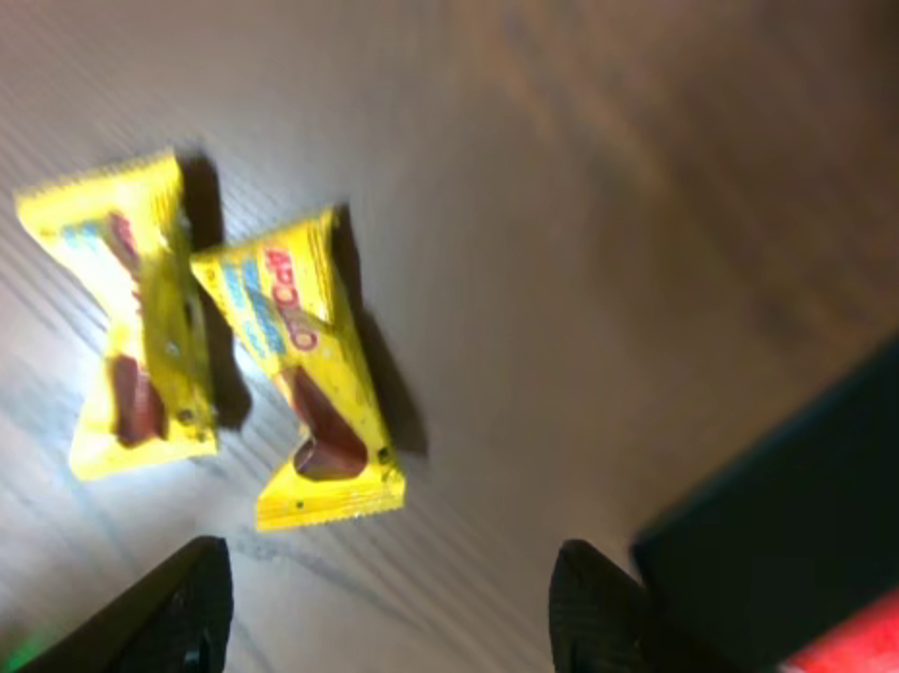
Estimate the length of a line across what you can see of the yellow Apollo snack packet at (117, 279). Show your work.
True size ≈ 10.6 cm
Opposite edges: (95, 173), (155, 463)
Size in pixels = sqrt((155 - 95)^2 + (463 - 173)^2) = 296 px
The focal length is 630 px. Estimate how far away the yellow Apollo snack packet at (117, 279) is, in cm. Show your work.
Distance = focal length * true size / size in pixels = 630 * 10.6 / 296 = 22.6 cm
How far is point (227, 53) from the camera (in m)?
0.217
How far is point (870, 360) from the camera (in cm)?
21.6
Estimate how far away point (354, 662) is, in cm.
28.1
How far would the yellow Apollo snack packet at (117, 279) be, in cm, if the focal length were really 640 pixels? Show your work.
Distance = focal length * true size / size in pixels = 640 * 10.6 / 296 = 22.9 cm
